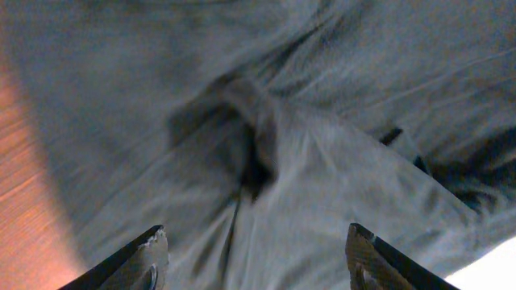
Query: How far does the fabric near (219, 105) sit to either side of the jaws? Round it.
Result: left by 2 centimetres
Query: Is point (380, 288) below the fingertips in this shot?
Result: yes
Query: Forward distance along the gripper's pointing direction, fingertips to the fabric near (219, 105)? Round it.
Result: around 8 centimetres
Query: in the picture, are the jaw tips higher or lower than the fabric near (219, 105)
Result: lower
